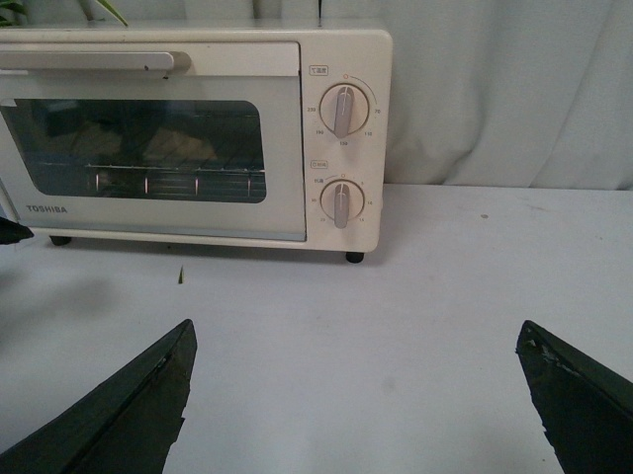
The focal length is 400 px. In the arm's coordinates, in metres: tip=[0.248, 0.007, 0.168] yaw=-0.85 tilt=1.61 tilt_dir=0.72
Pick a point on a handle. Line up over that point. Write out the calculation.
Handle: at (90, 59)
Where the gripper would land: below the picture
Gap right in the picture ≈ -0.163 m
Gap up in the picture ≈ 0.216 m
Picture right, in the arm's axes = (cos(yaw), sin(yaw)) = (cos(-0.85), sin(-0.85)) = (0.660, -0.751)
Picture up, in the arm's axes = (-sin(yaw), cos(yaw)) = (0.751, 0.660)
Move = gap right × picture right + gap up × picture up = -0.163 × (0.660, -0.751) + 0.216 × (0.751, 0.660) = (0.055, 0.265) m
Target = tip + move = (0.248, 0.007) + (0.055, 0.265) = (0.303, 0.272) m
Length of the move = √(0.055² + 0.265²) = 0.271 m
Lined up already (within 0.02 m)? 0.271 ≥ 0.02, so no
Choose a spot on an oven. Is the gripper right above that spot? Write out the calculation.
Oven: at (282, 148)
Where the gripper would land: below the picture
Gap right in the picture ≈ -0.036 m
Gap up in the picture ≈ 0.229 m
Picture right, in the arm's axes = (cos(yaw), sin(yaw)) = (cos(-0.85), sin(-0.85)) = (0.660, -0.751)
Picture up, in the arm's axes = (-sin(yaw), cos(yaw)) = (0.751, 0.660)
Move = gap right × picture right + gap up × picture up = -0.036 × (0.660, -0.751) + 0.229 × (0.751, 0.660) = (0.148, 0.178) m
Target = tip + move = (0.248, 0.007) + (0.148, 0.178) = (0.396, 0.185) m
Length of the move = √(0.148² + 0.178²) = 0.231 m
Lined up (within 0.02 m)? 0.231 ≥ 0.02, so no
